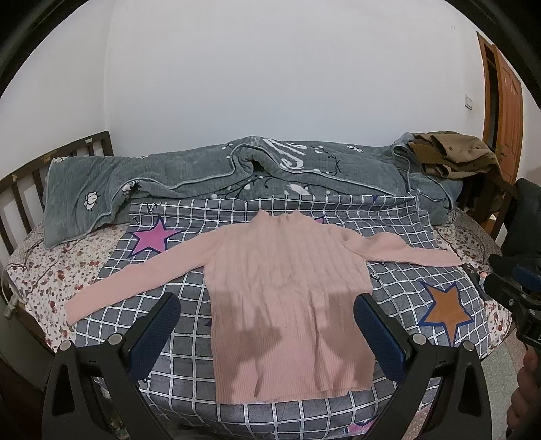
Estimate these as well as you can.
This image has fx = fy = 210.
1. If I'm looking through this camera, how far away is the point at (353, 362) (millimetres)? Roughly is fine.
268 millimetres.
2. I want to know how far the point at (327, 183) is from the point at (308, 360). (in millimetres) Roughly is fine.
548 millimetres.
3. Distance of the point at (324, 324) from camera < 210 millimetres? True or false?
False.
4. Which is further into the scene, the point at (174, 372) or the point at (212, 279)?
The point at (212, 279).
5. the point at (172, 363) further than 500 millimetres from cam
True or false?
False.
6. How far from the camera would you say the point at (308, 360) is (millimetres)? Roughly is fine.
281 millimetres.
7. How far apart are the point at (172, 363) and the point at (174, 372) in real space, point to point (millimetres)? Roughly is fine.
16 millimetres.
